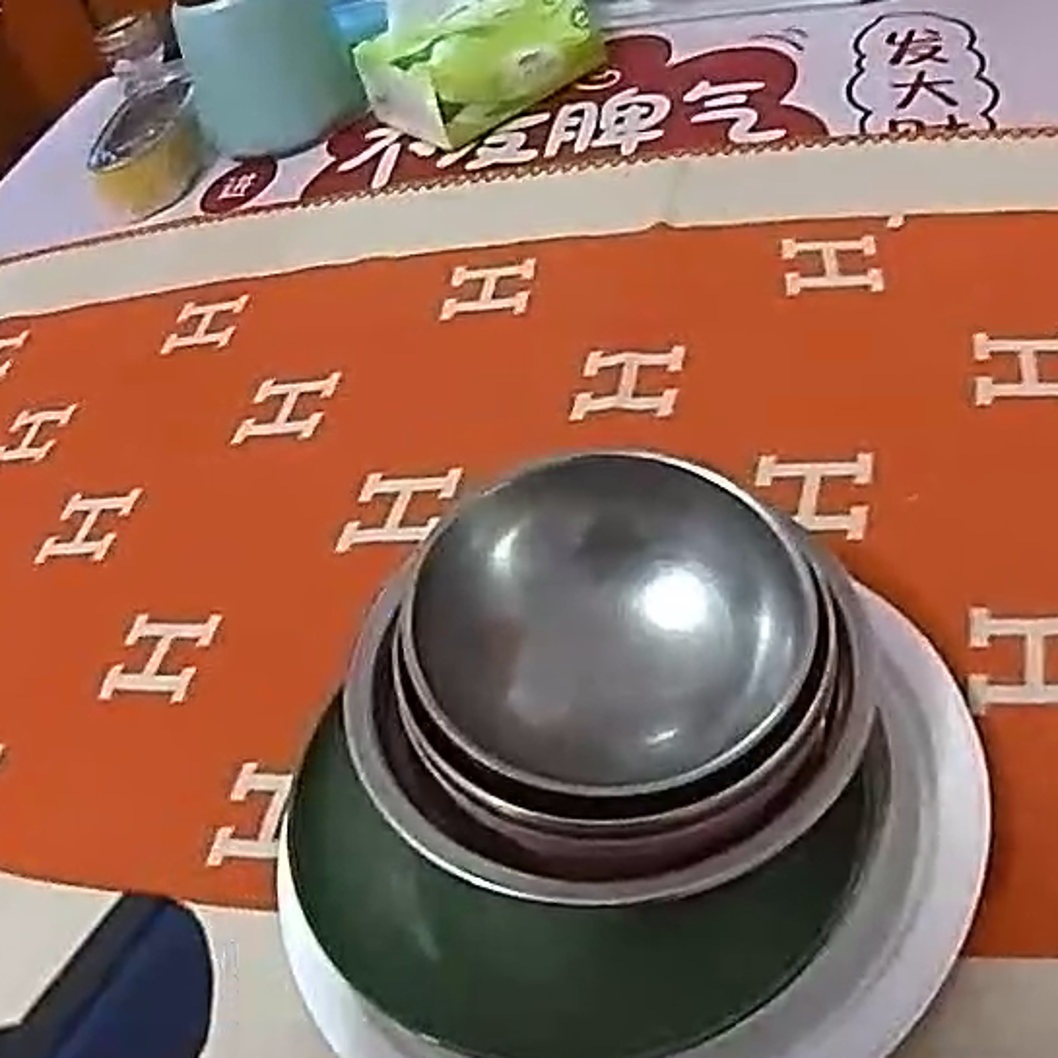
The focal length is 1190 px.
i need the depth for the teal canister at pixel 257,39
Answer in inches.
about 26.4 in
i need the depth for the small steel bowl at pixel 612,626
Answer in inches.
about 12.6 in
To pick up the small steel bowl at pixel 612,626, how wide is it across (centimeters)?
about 11.4 cm
